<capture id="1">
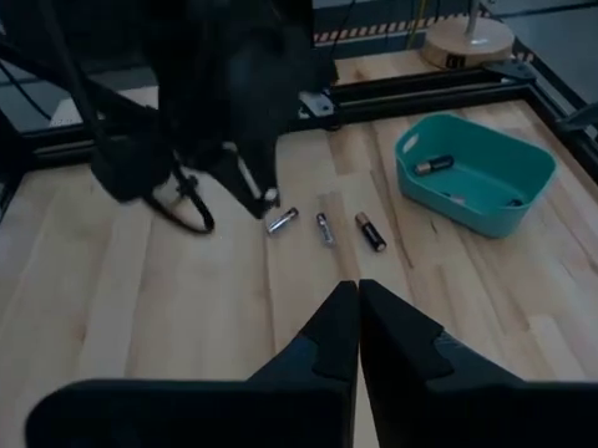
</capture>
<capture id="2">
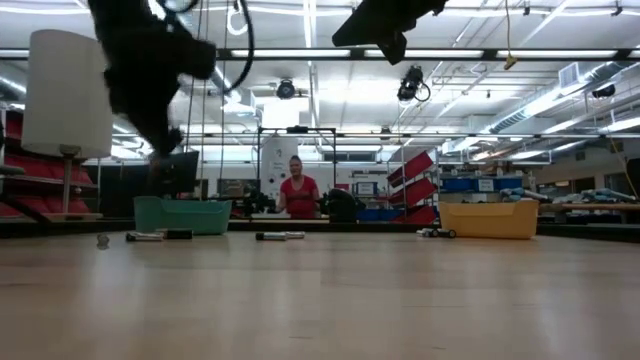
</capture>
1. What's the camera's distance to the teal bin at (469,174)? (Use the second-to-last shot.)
48.8 centimetres.
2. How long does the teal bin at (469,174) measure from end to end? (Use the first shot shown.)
16.3 centimetres.
